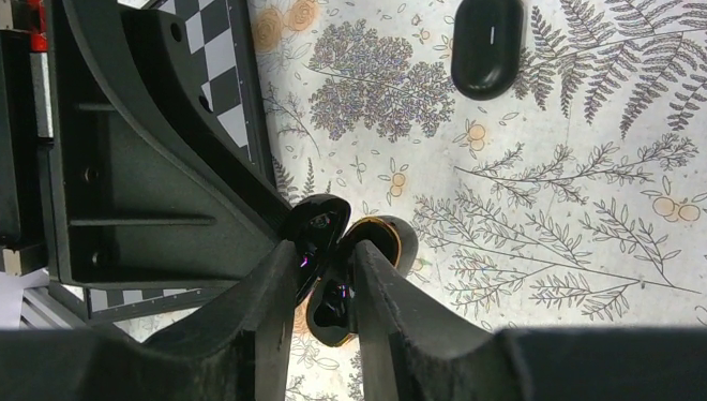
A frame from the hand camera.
Who is nearer to the camera, the surface at (510, 28) or the surface at (118, 84)? Answer in a sentence. Comparing the surface at (510, 28) with the surface at (118, 84), the nearer to the camera is the surface at (118, 84).
Hey, which is nearer the camera, the surface at (651, 12) or the surface at (396, 396)? Answer in a sentence. Of the surface at (651, 12) and the surface at (396, 396), nearest the camera position is the surface at (396, 396).
Distance of the surface at (128, 195) from the lens? Answer in a sentence. The distance between the lens and the surface at (128, 195) is 0.159 m.
Estimate how far the surface at (396, 396) lies from the surface at (118, 84) in the physical scene. Answer in a sentence. A straight line from the surface at (118, 84) to the surface at (396, 396) would be 0.133 m long.
Tell me the distance between the camera and the surface at (682, 268). Answer in a sentence. The distance between the lens and the surface at (682, 268) is 0.235 m.
In this picture, how far from the camera is the surface at (665, 182)? Answer in a sentence. The surface at (665, 182) sits 0.239 m from the camera.
How far is the surface at (665, 182) located from the surface at (651, 12)? Answer in a sentence. Taking depth into account, the surface at (665, 182) and the surface at (651, 12) are 0.088 m apart.
